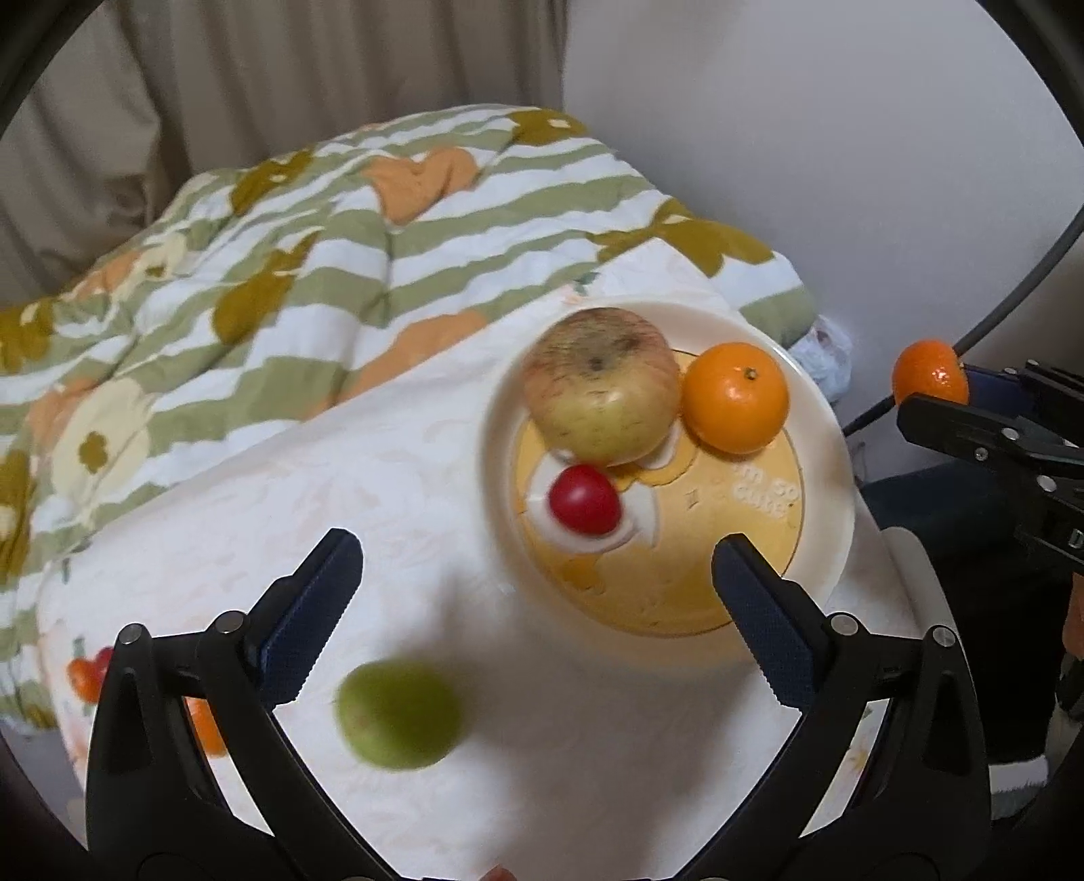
Bucketing x into two bins where bin 0 is the right half, which does the mandarin located at (736,397) fall in, column 1 or column 0?
Answer: Column 0.
If x increases rightward in the image, is the image x of the blurred green fruit located at (398,715) minus the image x of the small red fruit located at (585,500) negative or positive?
Answer: Negative.
If a waterline drawn on the image rose steadily from its bottom edge, which of the blurred green fruit located at (398,715) or the mandarin located at (736,397) would it reach first?
Answer: The blurred green fruit.
